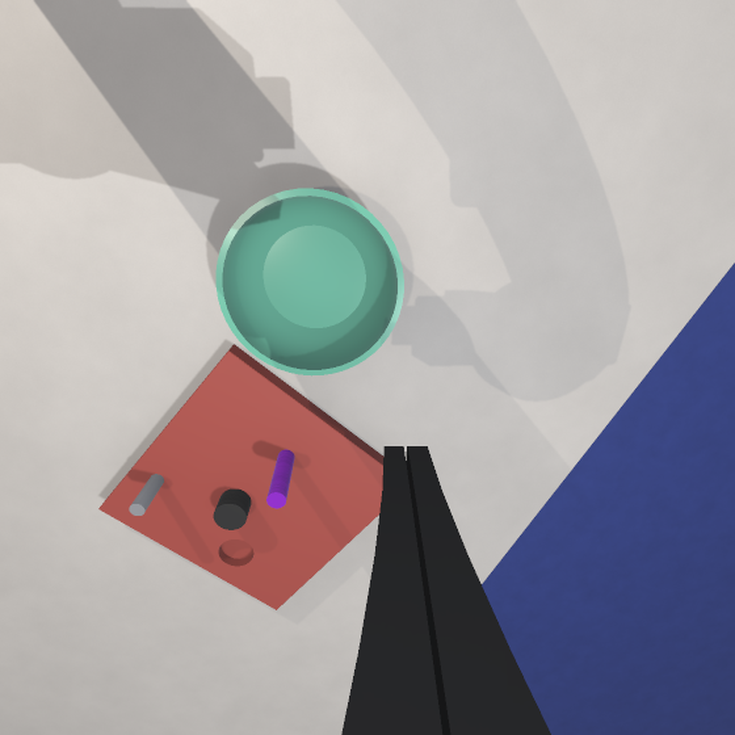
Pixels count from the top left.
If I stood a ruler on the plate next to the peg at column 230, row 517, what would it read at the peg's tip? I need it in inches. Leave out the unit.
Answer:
0.7
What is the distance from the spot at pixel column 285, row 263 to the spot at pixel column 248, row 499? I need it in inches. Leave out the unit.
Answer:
6.9
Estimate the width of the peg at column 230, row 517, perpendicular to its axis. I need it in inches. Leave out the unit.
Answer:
0.9
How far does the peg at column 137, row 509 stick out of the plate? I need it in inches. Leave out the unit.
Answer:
1.3
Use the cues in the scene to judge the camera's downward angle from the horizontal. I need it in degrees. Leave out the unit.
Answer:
69
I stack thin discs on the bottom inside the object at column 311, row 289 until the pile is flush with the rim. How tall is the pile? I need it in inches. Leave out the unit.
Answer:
1.3
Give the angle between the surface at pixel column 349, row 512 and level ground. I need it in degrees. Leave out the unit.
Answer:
0
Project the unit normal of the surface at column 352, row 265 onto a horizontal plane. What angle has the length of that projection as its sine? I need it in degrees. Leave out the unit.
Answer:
0
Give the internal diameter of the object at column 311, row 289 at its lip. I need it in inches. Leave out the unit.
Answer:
3.9
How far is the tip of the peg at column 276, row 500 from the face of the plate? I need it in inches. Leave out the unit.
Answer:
1.9
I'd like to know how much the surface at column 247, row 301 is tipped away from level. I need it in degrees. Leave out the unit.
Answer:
57
